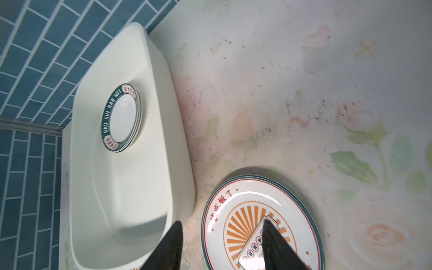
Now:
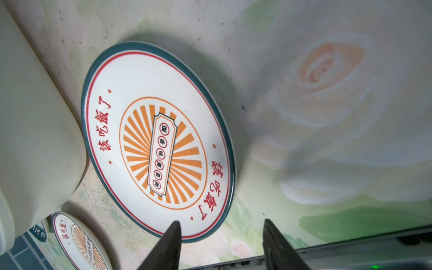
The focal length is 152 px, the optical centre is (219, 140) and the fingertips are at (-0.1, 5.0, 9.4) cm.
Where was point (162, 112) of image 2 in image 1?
[270, 215]
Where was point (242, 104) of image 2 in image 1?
[328, 233]
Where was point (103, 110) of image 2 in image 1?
[225, 197]
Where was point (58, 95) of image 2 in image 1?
[191, 172]
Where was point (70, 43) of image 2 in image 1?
[215, 152]
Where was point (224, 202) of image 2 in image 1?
out of view
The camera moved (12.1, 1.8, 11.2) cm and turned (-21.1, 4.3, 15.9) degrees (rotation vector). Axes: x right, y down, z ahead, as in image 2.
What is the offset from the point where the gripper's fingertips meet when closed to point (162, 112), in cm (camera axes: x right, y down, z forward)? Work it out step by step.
Match in image 1: (270, 215)
Lens distortion: small
With the camera's turn undone = (270, 215) rotated by (21.1, -4.3, -15.9) degrees = (263, 140)
Shift in x = 263 - 162 = 101 px
Pixels from centre = 263 - 219 = 44 px
Depth = (focal length * move right - pixels from centre * move ahead) / shift = (152 * 12.1 - 44 * 11.2) / 101 = (1839.2 - 492.8) / 101 = 1346.4 / 101 = 13.3 cm
Right of the camera = (x - centre x) * depth / focal length = (162 - 219) * 13.3 / 152 = -5.0 cm
Down from the camera = (y - centre y) * depth / focal length = (112 - 140) * 13.3 / 152 = -2.5 cm
From the fingertips = (right, down, depth) - fingertips = (-5.0, -2.5, 13.3) - (-0.1, 5.0, 9.4) = (-4.9, -7.5, 3.9) cm
Is that point where the fingertips would close? no
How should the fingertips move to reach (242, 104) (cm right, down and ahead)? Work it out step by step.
Match in image 1: (328, 233)
Lens distortion: small
With the camera's turn undone = (328, 233) rotated by (21.1, -4.3, -15.9) degrees = (313, 140)
Shift in x = 313 - 242 = 71 px
Pixels from centre = 313 - 219 = 94 px
Depth = (focal length * move right - pixels from centre * move ahead) / shift = (152 * 12.1 - 94 * 11.2) / 71 = (1839.2 - 1052.8) / 71 = 786.4 / 71 = 11.1 cm
Right of the camera = (x - centre x) * depth / focal length = (242 - 219) * 11.1 / 152 = 1.7 cm
Down from the camera = (y - centre y) * depth / focal length = (104 - 140) * 11.1 / 152 = -2.6 cm
From the fingertips = (right, down, depth) - fingertips = (1.7, -2.6, 11.1) - (-0.1, 5.0, 9.4) = (1.8, -7.6, 1.7) cm
Is that point where the fingertips would close? no
